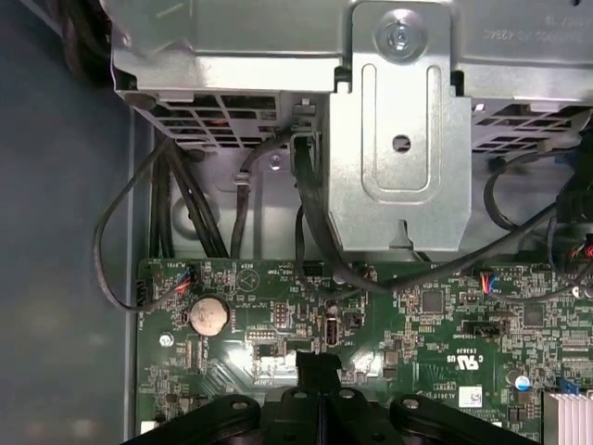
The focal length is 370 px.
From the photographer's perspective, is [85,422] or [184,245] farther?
[184,245]

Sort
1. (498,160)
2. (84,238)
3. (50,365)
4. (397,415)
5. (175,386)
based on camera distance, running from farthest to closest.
(498,160) > (175,386) > (84,238) > (50,365) > (397,415)

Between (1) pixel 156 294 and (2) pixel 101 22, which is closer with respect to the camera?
(2) pixel 101 22

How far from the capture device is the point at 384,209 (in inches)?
4.82

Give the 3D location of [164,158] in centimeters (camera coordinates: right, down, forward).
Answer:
(-7.7, -4.1, 21.5)

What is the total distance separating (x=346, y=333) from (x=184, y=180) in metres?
0.125

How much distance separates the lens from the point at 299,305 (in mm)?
204

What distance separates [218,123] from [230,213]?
0.067 metres

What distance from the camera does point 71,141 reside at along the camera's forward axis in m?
0.143

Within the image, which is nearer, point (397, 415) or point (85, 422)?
point (397, 415)

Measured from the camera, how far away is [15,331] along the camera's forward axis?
0.114 m

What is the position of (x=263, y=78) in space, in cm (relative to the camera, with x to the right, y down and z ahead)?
(-1.1, -5.1, 12.5)

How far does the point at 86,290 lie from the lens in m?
0.154

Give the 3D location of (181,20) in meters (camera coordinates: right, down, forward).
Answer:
(-0.037, -0.068, 0.120)

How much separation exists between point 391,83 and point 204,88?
0.063 metres

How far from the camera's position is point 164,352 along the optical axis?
0.201 metres

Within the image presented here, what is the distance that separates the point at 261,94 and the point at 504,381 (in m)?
0.202

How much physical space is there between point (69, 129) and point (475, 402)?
24.2 cm

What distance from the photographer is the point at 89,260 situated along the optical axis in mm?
156

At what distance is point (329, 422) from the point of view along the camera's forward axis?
0.357 feet

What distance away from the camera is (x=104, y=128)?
0.167m

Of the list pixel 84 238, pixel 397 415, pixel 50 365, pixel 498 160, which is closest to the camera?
pixel 397 415

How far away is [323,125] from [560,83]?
85 millimetres
